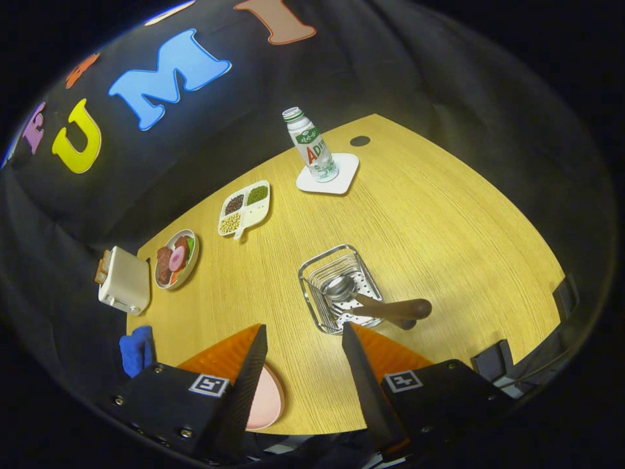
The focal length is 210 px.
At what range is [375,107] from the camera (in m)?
0.562

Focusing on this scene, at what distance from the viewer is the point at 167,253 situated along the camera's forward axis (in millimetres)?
500

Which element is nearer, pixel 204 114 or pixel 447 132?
pixel 204 114

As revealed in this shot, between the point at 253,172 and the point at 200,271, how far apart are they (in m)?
0.382

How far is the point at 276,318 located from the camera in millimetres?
304

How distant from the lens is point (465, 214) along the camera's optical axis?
0.277 m

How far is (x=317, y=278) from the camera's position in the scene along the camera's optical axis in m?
0.261

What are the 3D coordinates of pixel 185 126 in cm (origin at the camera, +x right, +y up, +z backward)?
(-36.3, 37.0, -46.5)

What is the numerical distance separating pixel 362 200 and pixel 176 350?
53.2cm

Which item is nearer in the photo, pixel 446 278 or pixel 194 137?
pixel 446 278

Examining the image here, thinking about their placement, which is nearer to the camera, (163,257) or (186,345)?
(186,345)

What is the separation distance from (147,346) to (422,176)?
759 mm

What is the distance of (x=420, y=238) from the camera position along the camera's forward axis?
291 millimetres

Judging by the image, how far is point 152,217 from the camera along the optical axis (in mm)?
659

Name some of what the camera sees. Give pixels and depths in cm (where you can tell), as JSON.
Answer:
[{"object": "white coaster", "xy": [339, 179], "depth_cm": 43.1}, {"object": "wooden table", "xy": [436, 221], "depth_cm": 29.5}, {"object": "wire cutlery holder", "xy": [339, 288]}, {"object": "spoon", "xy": [368, 303]}, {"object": "bottle", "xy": [312, 146], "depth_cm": 37.0}, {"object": "toaster", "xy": [125, 281], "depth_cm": 40.1}]

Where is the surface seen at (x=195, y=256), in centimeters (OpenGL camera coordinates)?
(-27.9, -5.8, -45.4)

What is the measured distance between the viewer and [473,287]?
0.693ft

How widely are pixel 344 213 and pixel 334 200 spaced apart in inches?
1.82
